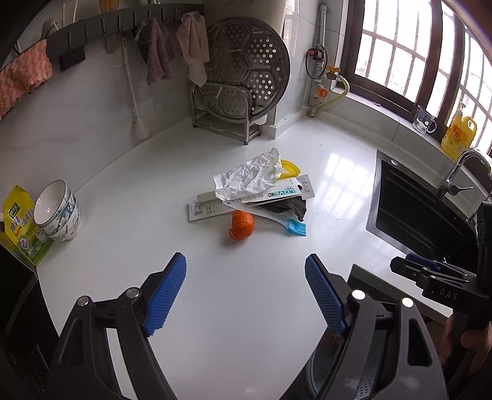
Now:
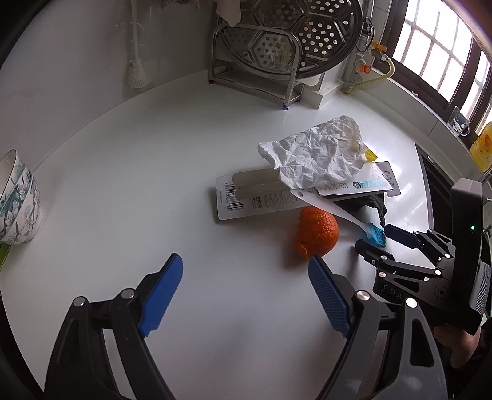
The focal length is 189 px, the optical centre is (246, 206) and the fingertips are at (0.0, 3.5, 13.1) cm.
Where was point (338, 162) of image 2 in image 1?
[257, 181]
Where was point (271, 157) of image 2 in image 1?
[215, 184]
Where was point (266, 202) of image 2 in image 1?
[213, 209]
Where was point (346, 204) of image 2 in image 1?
[266, 207]
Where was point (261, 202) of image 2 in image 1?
[211, 209]
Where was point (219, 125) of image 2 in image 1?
[196, 163]
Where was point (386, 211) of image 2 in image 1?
[305, 210]
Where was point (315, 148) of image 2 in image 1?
[245, 175]
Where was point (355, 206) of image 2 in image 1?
[275, 208]
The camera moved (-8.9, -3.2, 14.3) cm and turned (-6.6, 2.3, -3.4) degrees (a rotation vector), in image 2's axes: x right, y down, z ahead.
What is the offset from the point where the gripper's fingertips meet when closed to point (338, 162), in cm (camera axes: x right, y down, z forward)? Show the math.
Match in image 1: (257, 181)
Lens distortion: too large to triangulate
Estimated depth ≈ 18.1 cm
Right of the camera ≈ 9.9 cm
Down from the camera ≈ -4.7 cm
Offset = (right, down, depth) - fingertips = (9.9, -4.7, 18.1) - (0.0, 3.5, 13.1) = (9.9, -8.2, 5.0) cm
Is that point where the fingertips would close? no
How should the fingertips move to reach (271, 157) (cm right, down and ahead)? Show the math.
Match in image 1: (215, 184)
Lens distortion: small
With the camera's turn undone = (215, 184) rotated by (6.6, -2.3, 3.4) degrees = (208, 159)
Shift in x = 208 - 271 = -63 px
Pixels from centre = 208 - 246 = -38 px
Depth = (focal length * move right - pixels from centre * move ahead) / shift = (189 * (-8.9) - (-38) * 14.3) / (-63) = (-1682.1 - (-543.4)) / (-63) = -1138.7 / (-63) = 18.1 cm
Right of the camera ≈ 2.5 cm
Down from the camera ≈ -4.8 cm
Offset = (right, down, depth) - fingertips = (2.5, -4.8, 18.1) - (0.0, 3.5, 13.1) = (2.5, -8.3, 5.0) cm
Is that point where the fingertips would close? no
